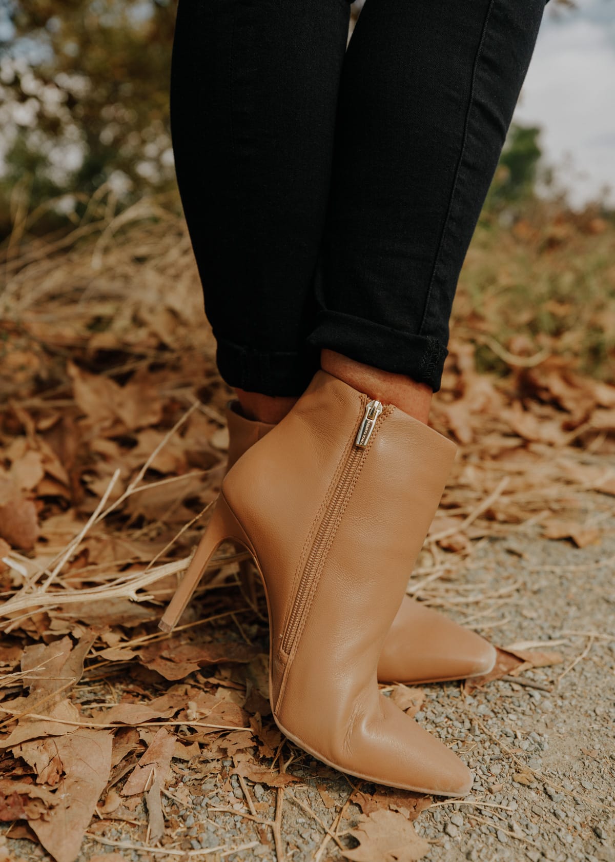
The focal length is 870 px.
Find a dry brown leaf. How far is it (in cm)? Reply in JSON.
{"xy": [191, 656], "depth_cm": 52.0}
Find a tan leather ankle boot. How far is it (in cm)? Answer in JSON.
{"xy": [336, 575], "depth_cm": 45.9}
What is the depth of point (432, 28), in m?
0.433
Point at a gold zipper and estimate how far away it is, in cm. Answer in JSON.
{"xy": [330, 521], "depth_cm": 46.3}
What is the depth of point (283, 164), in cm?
45.6
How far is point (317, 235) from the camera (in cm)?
47.8
